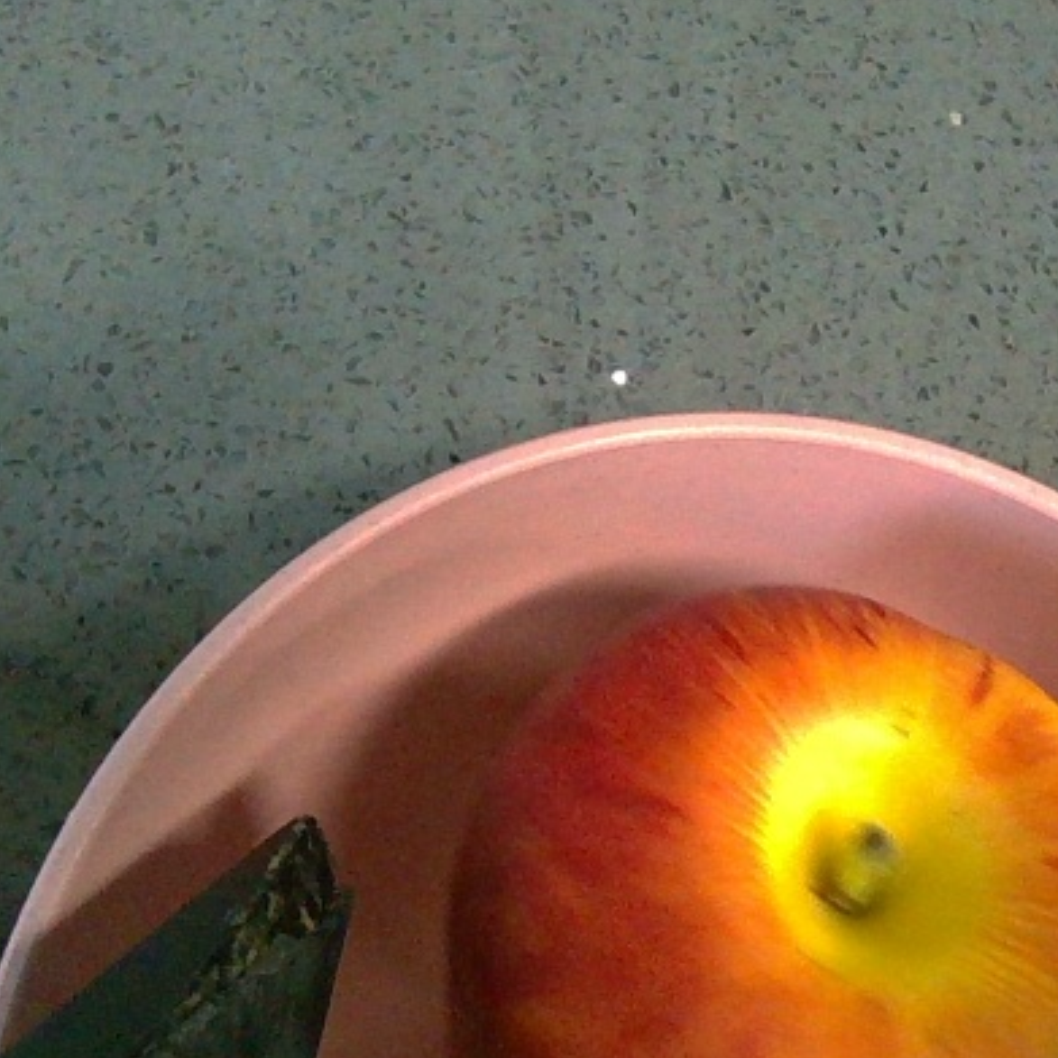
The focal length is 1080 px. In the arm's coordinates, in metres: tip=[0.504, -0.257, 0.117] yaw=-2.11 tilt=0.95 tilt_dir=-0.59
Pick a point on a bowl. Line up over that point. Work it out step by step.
Bowl: pixel (483, 577)
Going straight down, the gripper lands at: (761, 832)
Error right in the image ≈ -0.029 m
Error up in the image ≈ 0.029 m
Image right, in the arm's axes = (cos(yaw), sin(yaw)) = (cos(-2.11), sin(-2.11)) = (-0.513, -0.858)
Image up, in the arm's axes = (-sin(yaw), cos(yaw)) = (0.858, -0.513)
Move = error right · image right + error up · image up = -0.029 · (-0.513, -0.858) + 0.029 · (0.858, -0.513) = (0.040, 0.010) m
New position = tip + move = (0.504, -0.257) + (0.040, 0.010) = (0.544, -0.247) m
Distance to move = √(0.040² + 0.010²) = 0.041 m
Lined up before moving (within 0.02 m)? 0.041 ≥ 0.02, so no
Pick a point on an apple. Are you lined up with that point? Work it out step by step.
Apple: pixel (818, 918)
Going straight down, the gripper lands at: (761, 832)
Error right in the image ≈ 0.002 m
Error up in the image ≈ -0.009 m
Image right, in the arm's axes = (cos(yaw), sin(yaw)) = (cos(-2.11), sin(-2.11)) = (-0.513, -0.858)
Image up, in the arm's axes = (-sin(yaw), cos(yaw)) = (0.858, -0.513)
Move = error right · image right + error up · image up = 0.002 · (-0.513, -0.858) + (-0.009) · (0.858, -0.513) = (-0.009, 0.003) m
New position = tip + move = (0.504, -0.257) + (-0.009, 0.003) = (0.495, -0.254) m
Distance to move = √((-0.009)² + 0.003²) = 0.009 m
Lined up (within 0.02 m)? 0.009 < 0.02, so yes
